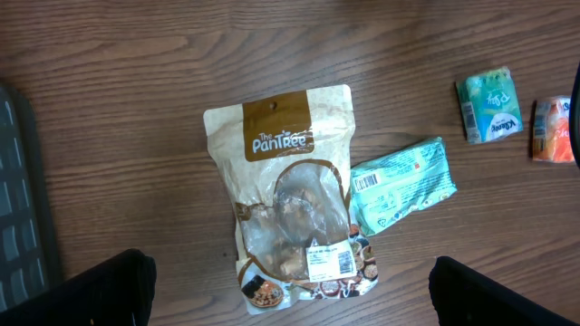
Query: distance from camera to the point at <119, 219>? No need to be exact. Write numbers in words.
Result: Thirty-one centimetres.
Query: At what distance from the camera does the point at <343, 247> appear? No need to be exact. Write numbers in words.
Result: Thirty centimetres.
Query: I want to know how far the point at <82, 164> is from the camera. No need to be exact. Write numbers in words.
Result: Thirty centimetres.
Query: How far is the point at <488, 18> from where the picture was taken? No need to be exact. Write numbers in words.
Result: Thirty-four centimetres.
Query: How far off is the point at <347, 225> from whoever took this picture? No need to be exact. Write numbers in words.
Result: Thirty-one centimetres.
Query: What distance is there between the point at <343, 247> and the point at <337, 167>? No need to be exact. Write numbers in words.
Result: Eight centimetres.
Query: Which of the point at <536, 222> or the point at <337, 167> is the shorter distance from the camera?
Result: The point at <337, 167>.
